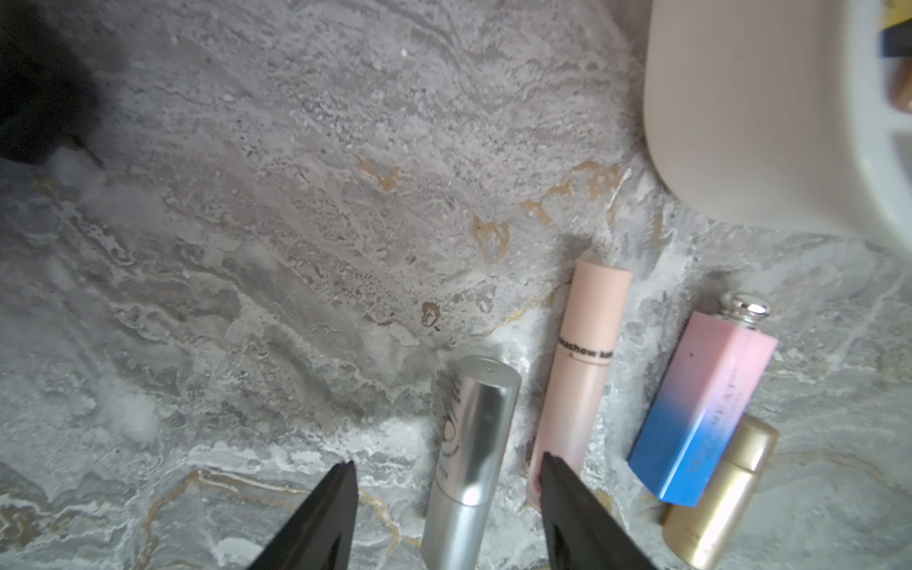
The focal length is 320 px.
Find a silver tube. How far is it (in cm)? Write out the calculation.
Position in the image: (479, 408)
Edges: (439, 459), (498, 473)
Apparent size = √((498 − 439)² + (473 − 459)²) = 61 px
Real size ≈ 2.1 cm
Distance from the camera = focal length × real size ÷ apparent size = 320 × 2.1 ÷ 61 = 11.0 cm
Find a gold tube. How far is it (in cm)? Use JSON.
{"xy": [698, 529], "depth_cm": 13.5}
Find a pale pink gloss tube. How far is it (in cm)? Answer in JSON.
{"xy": [593, 313], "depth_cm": 10.6}
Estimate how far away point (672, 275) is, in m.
0.124
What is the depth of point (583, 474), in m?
0.139
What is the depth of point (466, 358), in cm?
11.7
